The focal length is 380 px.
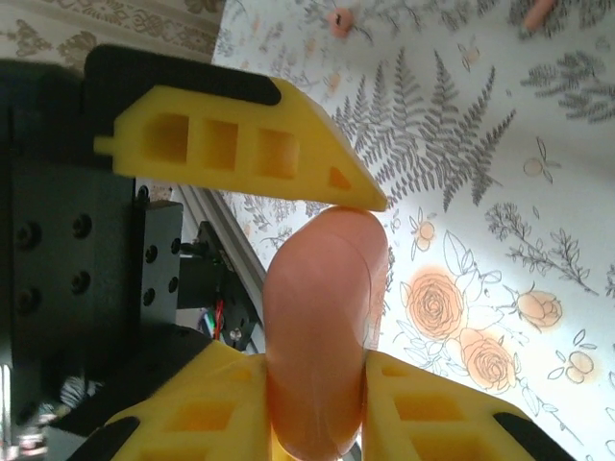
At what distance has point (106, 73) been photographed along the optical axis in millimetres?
75

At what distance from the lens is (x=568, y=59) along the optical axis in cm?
16.5

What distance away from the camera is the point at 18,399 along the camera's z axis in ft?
0.313

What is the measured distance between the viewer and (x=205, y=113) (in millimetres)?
79

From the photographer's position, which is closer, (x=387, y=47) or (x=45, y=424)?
(x=45, y=424)

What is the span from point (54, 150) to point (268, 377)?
6.7 cm

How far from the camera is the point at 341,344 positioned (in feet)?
0.234

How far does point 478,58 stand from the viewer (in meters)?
0.201

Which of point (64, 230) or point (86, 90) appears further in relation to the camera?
point (64, 230)

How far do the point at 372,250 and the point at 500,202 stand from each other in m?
0.136

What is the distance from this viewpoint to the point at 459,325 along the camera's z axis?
202mm

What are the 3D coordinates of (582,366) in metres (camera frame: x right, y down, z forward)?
(0.114, 0.057, 0.155)

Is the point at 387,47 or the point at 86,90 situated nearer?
the point at 86,90

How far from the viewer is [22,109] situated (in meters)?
0.079

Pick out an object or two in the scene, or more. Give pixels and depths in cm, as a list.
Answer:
- case [316, 316]: 6.9 cm

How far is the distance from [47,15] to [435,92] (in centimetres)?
55.8

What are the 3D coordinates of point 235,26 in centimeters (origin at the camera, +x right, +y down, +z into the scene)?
(-9.7, -26.7, 48.7)

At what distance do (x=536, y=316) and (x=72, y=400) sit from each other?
184 millimetres
